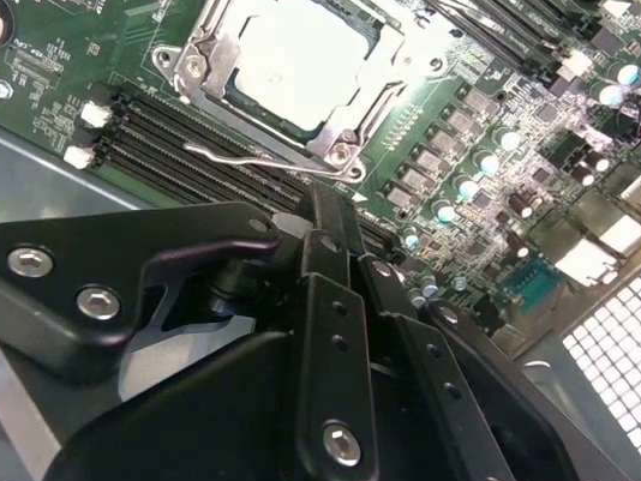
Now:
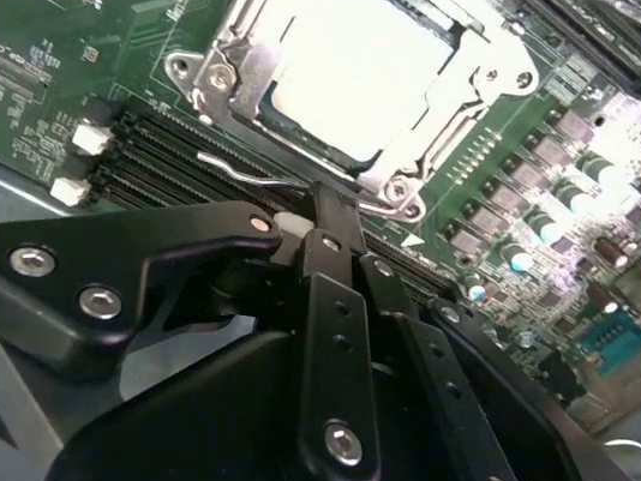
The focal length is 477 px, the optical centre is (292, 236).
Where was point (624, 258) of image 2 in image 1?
[529, 210]
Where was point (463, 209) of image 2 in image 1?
[397, 171]
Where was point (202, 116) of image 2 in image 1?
[182, 97]
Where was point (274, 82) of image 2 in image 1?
[236, 69]
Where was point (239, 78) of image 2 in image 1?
[209, 66]
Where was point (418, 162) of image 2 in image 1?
[355, 132]
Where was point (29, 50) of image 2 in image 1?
[46, 47]
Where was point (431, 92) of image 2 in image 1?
[360, 75]
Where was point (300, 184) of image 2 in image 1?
[264, 152]
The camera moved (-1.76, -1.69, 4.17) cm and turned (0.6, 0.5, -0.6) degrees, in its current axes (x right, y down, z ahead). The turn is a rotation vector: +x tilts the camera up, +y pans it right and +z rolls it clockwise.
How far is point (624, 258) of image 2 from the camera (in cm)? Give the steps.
In image 1: (529, 210)
Lens distortion: small
Without the rotation = (529, 210) rotated by (-0.6, -0.5, 0.6) degrees = (524, 218)
Disparity in x = 524 - 624 = -100 px
Pixels from centre = 524 - 292 = 232 px
Depth = (focal length × move right - pixels from centre × move ahead) / disparity = (477 × (-1.76) - 232 × 4.17) / (-100) = (-839.52 - 967.44) / (-100) = -1806.96 / (-100) = 18.1 cm
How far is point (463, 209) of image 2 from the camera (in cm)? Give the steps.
In image 1: (397, 171)
Lens distortion: small
Without the rotation = (397, 171) rotated by (-0.6, -0.5, 0.6) degrees = (393, 177)
Disparity in x = 393 - 463 = -70 px
Pixels from centre = 393 - 292 = 101 px
Depth = (focal length × move right - pixels from centre × move ahead) / disparity = (477 × (-1.76) - 101 × 4.17) / (-70) = (-839.52 - 421.17) / (-70) = -1260.69 / (-70) = 18.0 cm
